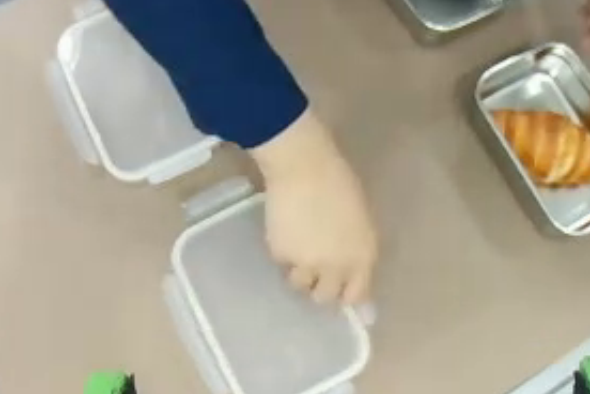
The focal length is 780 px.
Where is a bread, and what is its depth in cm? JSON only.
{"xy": [559, 153], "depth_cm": 74.4}
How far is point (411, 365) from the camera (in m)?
0.700
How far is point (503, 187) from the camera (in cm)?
77.1
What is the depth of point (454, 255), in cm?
74.0
